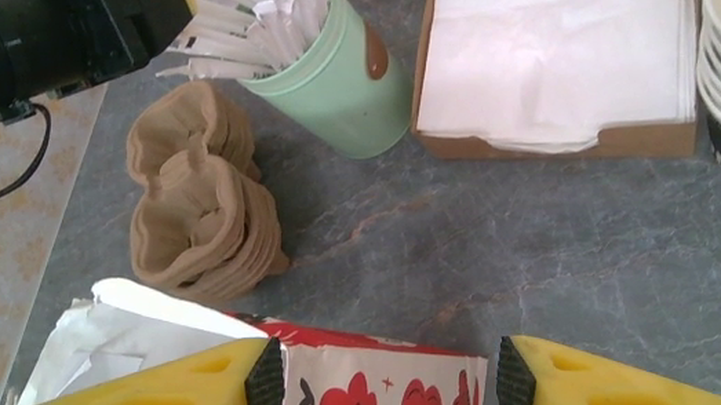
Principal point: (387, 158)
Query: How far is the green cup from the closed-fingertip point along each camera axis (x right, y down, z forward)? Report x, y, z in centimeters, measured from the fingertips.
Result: (-3.3, -8.9, 33.7)
